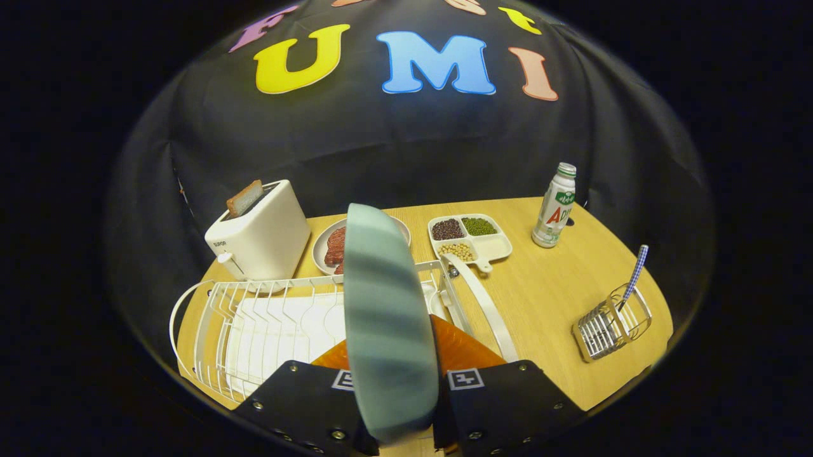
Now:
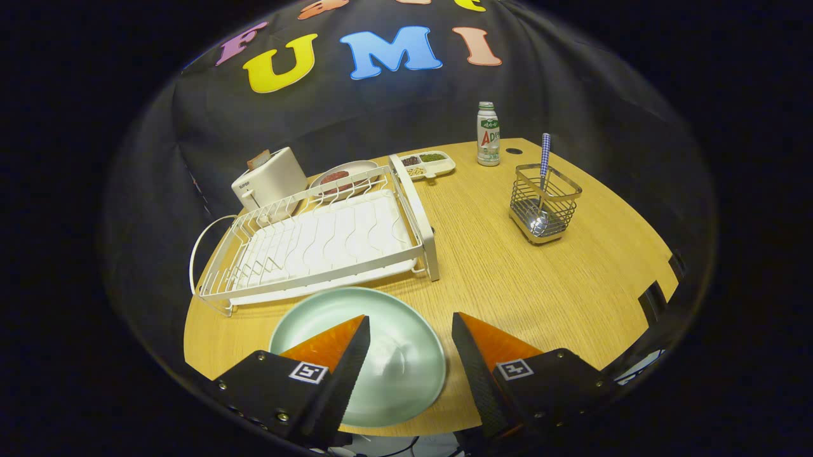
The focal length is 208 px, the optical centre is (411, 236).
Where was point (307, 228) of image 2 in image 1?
[312, 322]
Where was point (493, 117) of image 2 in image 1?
[572, 189]
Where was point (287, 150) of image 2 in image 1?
[285, 185]
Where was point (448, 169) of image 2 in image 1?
[505, 254]
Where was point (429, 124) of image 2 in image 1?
[467, 167]
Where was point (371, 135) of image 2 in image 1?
[397, 172]
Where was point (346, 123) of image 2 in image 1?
[368, 152]
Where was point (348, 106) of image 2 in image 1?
[373, 130]
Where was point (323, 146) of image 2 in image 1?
[335, 177]
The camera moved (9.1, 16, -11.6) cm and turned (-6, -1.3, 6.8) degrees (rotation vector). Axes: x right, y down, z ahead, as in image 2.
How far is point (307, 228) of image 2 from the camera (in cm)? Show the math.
In image 1: (312, 322)
Lens distortion: too large to triangulate
Depth ~ 40.5 cm
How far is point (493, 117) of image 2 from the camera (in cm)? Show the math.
In image 1: (572, 189)
Lens distortion: too large to triangulate
Depth ~ 38.0 cm
